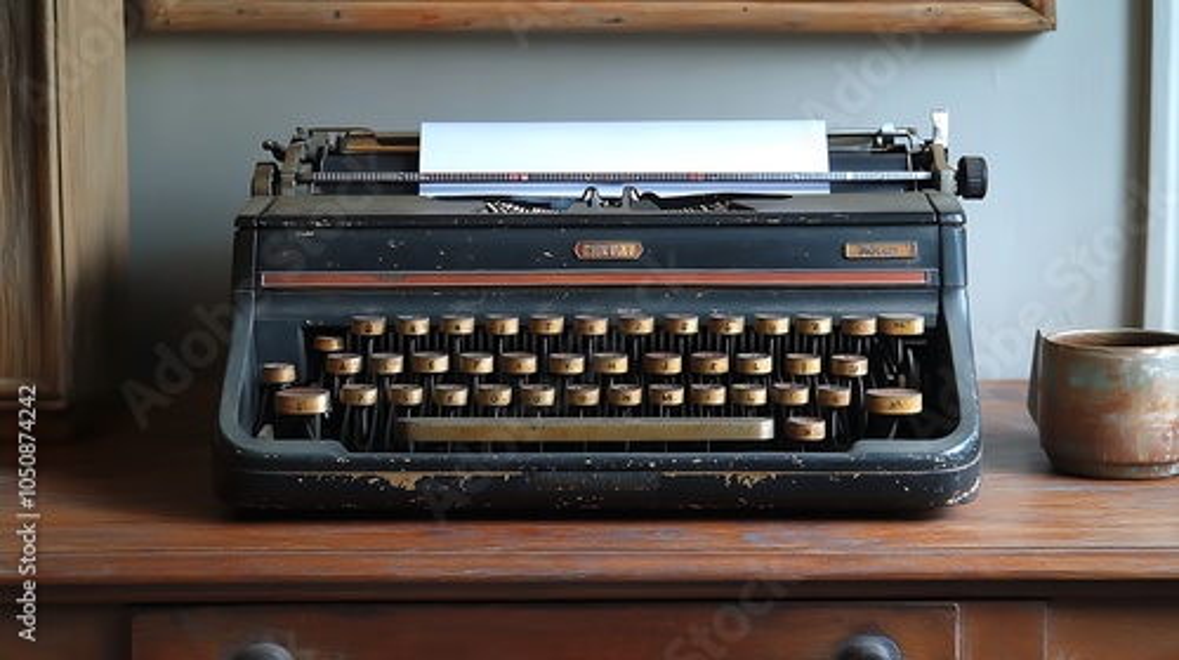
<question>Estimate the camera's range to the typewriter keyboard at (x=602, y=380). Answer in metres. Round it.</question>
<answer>1.15 m</answer>
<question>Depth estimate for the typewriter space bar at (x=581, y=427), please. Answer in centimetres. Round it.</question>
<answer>110 cm</answer>
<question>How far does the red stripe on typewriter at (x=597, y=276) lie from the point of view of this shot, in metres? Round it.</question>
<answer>1.14 m</answer>
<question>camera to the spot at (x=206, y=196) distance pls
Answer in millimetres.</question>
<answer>1401 mm</answer>
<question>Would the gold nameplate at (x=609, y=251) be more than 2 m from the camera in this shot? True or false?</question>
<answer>false</answer>
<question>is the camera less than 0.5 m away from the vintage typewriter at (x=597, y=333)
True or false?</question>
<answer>false</answer>
